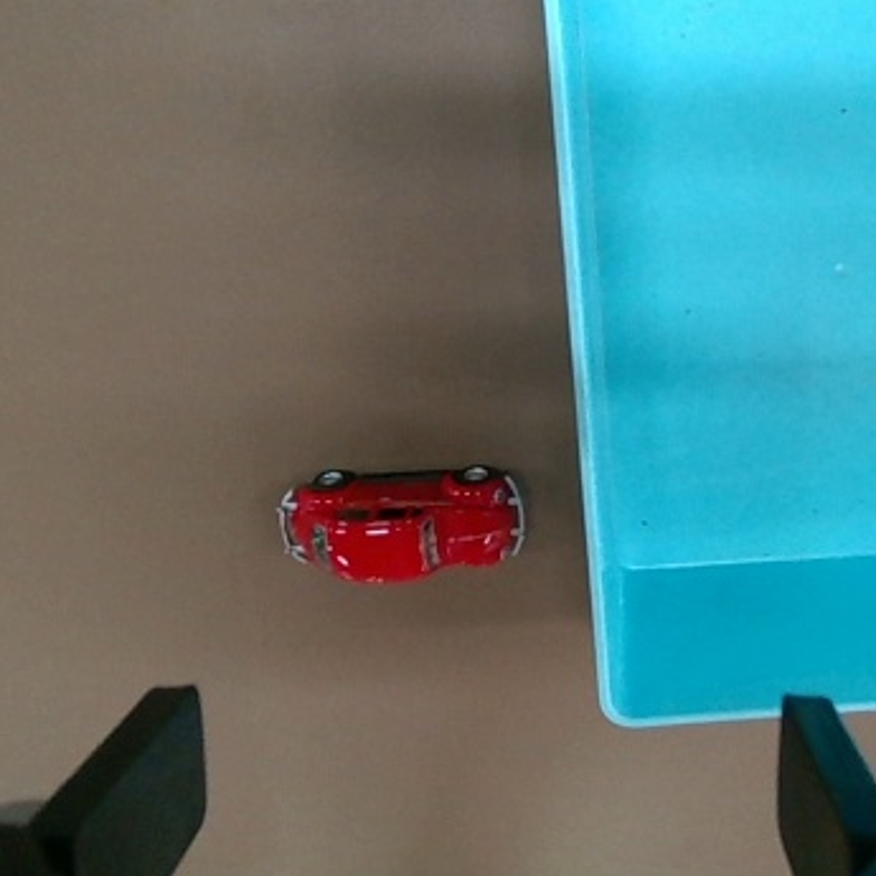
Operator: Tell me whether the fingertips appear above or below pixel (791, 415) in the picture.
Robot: Below.
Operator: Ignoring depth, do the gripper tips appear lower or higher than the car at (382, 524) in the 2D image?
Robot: Lower.
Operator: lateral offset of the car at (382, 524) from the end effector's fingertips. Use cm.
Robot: Left: 7.0 cm.
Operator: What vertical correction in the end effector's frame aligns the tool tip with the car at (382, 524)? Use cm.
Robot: Down: 4.8 cm.
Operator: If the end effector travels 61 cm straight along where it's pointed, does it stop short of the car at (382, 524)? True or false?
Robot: False.
